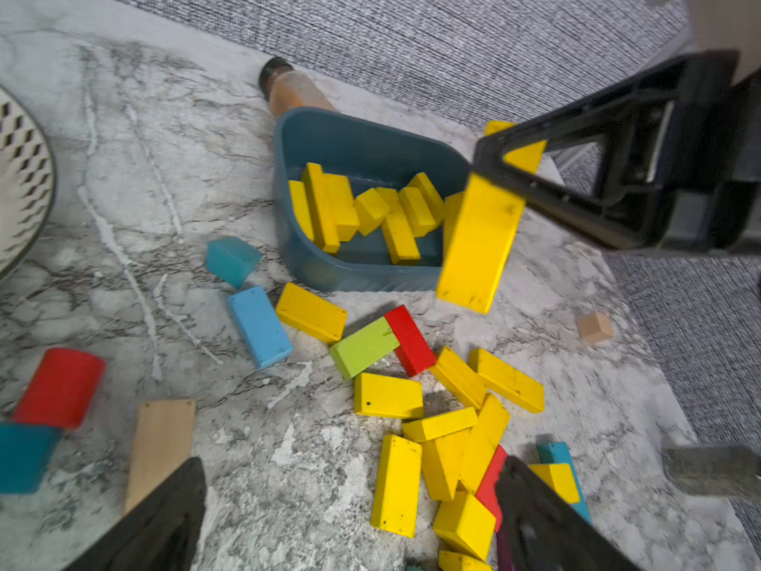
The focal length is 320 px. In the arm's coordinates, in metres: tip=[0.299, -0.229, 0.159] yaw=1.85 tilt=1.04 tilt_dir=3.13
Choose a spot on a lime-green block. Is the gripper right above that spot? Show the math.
Lime-green block: at (362, 347)
Spot straight below the gripper: (250, 477)
Error right in the image: about 0.078 m
Error up in the image: about 0.090 m
Image right, in the arm's axes = (cos(yaw), sin(yaw)) = (cos(1.85), sin(1.85)) = (-0.276, 0.961)
Image up, in the arm's axes = (-sin(yaw), cos(yaw)) = (-0.961, -0.276)
Move = error right * image right + error up * image up = 0.078 * (-0.276, 0.961) + 0.090 * (-0.961, -0.276) = (-0.108, 0.050) m
Goal = tip + move = (0.299, -0.229) + (-0.108, 0.050) = (0.191, -0.179) m
Length of the move = sqrt((-0.108)^2 + 0.050^2) = 0.119 m
Lined up (within 0.02 m)? 0.119 >= 0.02, so no
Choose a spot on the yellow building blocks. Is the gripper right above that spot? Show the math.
Yellow building blocks: at (327, 207)
Spot straight below the gripper: (250, 477)
Error right in the image: about 0.034 m
Error up in the image: about 0.202 m
Image right, in the arm's axes = (cos(yaw), sin(yaw)) = (cos(1.85), sin(1.85)) = (-0.276, 0.961)
Image up, in the arm's axes = (-sin(yaw), cos(yaw)) = (-0.961, -0.276)
Move = error right * image right + error up * image up = 0.034 * (-0.276, 0.961) + 0.202 * (-0.961, -0.276) = (-0.204, -0.023) m
Goal = tip + move = (0.299, -0.229) + (-0.204, -0.023) = (0.095, -0.252) m
Length of the move = sqrt((-0.204)^2 + (-0.023)^2) = 0.205 m
Lined up (within 0.02 m)? 0.205 >= 0.02, so no
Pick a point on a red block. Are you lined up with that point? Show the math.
Red block: at (411, 338)
Spot straight below the gripper: (250, 477)
Error right in the image: about 0.128 m
Error up in the image: about 0.105 m
Image right, in the arm's axes = (cos(yaw), sin(yaw)) = (cos(1.85), sin(1.85)) = (-0.276, 0.961)
Image up, in the arm's axes = (-sin(yaw), cos(yaw)) = (-0.961, -0.276)
Move = error right * image right + error up * image up = 0.128 * (-0.276, 0.961) + 0.105 * (-0.961, -0.276) = (-0.136, 0.094) m
Goal = tip + move = (0.299, -0.229) + (-0.136, 0.094) = (0.163, -0.135) m
Length of the move = sqrt((-0.136)^2 + 0.094^2) = 0.165 m
Lined up (within 0.02 m)? 0.165 >= 0.02, so no
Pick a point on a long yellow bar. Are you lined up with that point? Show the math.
Long yellow bar: at (481, 242)
Spot straight below the gripper: (250, 477)
Error right in the image: about 0.085 m
Error up in the image: about 0.108 m
Image right, in the arm's axes = (cos(yaw), sin(yaw)) = (cos(1.85), sin(1.85)) = (-0.276, 0.961)
Image up, in the arm's axes = (-sin(yaw), cos(yaw)) = (-0.961, -0.276)
Move = error right * image right + error up * image up = 0.085 * (-0.276, 0.961) + 0.108 * (-0.961, -0.276) = (-0.127, 0.052) m
Goal = tip + move = (0.299, -0.229) + (-0.127, 0.052) = (0.172, -0.177) m
Length of the move = sqrt((-0.127)^2 + 0.052^2) = 0.137 m
Lined up (within 0.02 m)? 0.137 >= 0.02, so no
